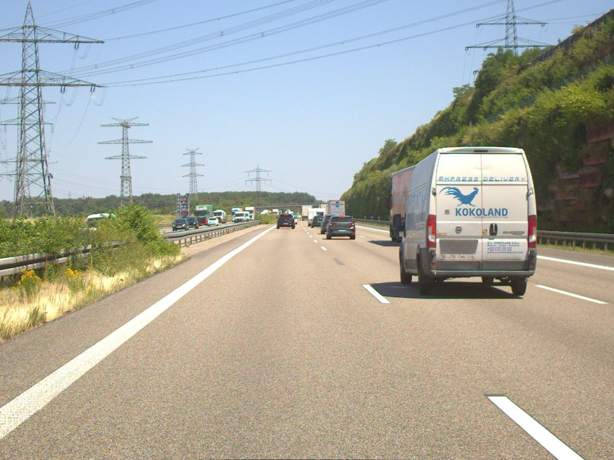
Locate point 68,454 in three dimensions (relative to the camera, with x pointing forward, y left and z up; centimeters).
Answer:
(812, 148, -138)

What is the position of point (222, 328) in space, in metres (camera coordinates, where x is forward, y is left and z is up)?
(17.21, 1.11, -1.28)

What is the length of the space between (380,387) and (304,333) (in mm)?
5165

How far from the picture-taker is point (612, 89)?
68.1 metres

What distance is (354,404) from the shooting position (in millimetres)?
10418

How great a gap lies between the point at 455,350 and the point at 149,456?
6902 millimetres

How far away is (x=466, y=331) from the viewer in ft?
56.0

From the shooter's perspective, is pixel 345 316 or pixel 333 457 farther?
pixel 345 316

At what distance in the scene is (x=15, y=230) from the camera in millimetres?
23456

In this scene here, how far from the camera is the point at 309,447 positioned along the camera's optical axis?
27.8ft

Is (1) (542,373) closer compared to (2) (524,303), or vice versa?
(1) (542,373)

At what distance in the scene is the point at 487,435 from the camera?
357 inches

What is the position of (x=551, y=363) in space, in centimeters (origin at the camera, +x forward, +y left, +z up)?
(1354, -251, -136)

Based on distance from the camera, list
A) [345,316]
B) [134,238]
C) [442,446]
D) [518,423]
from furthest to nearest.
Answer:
[134,238]
[345,316]
[518,423]
[442,446]

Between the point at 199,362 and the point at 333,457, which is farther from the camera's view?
the point at 199,362

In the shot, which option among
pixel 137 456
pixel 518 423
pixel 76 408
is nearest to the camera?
pixel 137 456

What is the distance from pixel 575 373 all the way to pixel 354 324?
5700mm

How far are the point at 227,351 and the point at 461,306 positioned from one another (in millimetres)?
7744

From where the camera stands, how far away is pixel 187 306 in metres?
20.8

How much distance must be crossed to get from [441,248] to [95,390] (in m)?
12.9

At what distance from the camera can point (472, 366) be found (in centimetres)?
1318

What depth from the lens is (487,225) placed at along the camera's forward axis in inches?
887

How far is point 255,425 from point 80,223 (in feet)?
67.9
